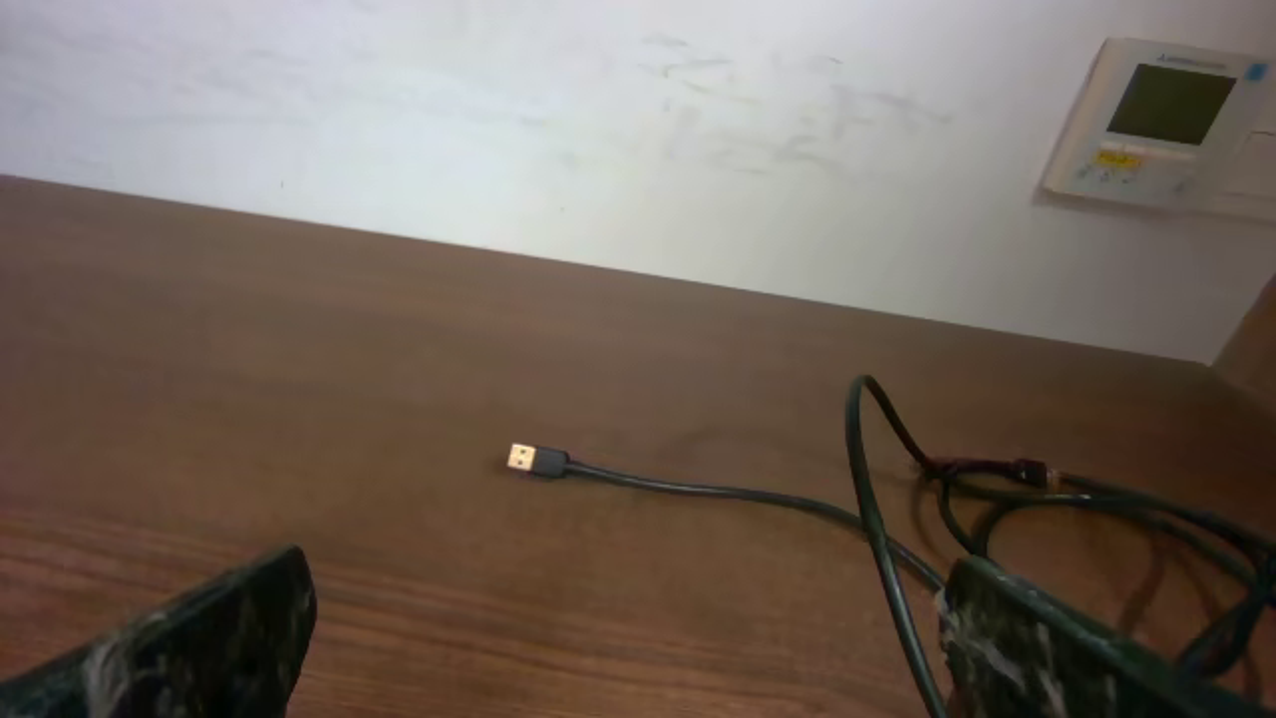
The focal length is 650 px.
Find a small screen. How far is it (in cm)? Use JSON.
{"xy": [1171, 120], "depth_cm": 52.0}
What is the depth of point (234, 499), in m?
0.314
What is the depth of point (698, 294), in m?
0.604
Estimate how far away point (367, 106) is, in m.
0.566
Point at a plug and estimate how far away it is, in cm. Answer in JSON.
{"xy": [523, 459], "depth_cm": 34.3}
